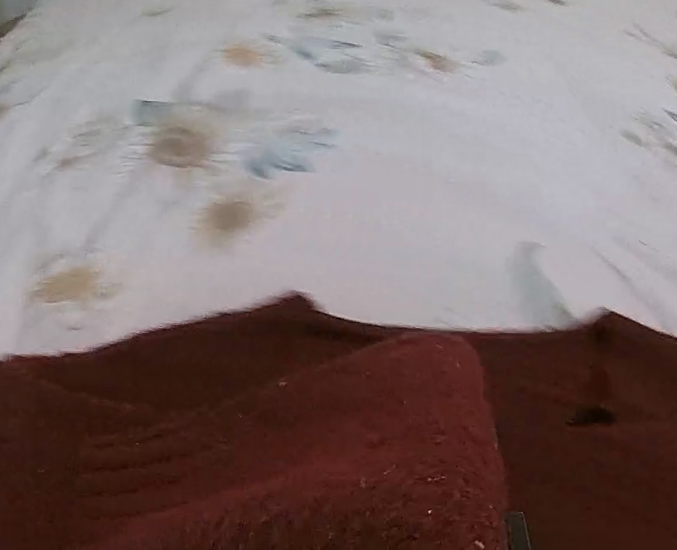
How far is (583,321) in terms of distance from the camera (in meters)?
0.304

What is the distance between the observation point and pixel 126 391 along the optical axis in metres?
0.249

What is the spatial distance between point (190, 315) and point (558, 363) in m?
0.227

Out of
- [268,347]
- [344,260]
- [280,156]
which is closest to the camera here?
[268,347]

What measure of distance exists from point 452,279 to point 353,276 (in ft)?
0.214

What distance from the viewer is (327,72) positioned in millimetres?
556

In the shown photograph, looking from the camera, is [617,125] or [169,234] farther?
[617,125]

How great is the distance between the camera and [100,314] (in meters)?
0.328

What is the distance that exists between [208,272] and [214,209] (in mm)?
66

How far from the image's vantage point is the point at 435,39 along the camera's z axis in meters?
0.632

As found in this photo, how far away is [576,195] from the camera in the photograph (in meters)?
0.399

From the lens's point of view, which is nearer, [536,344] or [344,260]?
[536,344]

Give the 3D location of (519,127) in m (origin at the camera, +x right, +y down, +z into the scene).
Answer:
(0.169, -0.153, 0.472)

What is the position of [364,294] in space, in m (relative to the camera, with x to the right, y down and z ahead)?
(0.016, 0.012, 0.327)

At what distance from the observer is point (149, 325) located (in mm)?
319

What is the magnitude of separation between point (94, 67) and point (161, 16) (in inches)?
7.13

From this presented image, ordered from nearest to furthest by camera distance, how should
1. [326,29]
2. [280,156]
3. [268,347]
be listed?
1. [268,347]
2. [280,156]
3. [326,29]

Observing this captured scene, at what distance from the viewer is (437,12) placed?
723 millimetres

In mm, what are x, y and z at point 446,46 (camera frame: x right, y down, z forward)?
(120, -303, 614)

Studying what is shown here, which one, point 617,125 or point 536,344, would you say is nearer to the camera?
point 536,344

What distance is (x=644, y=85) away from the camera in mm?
586

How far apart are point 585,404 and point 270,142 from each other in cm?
34.2

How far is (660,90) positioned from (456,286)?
51.5 cm
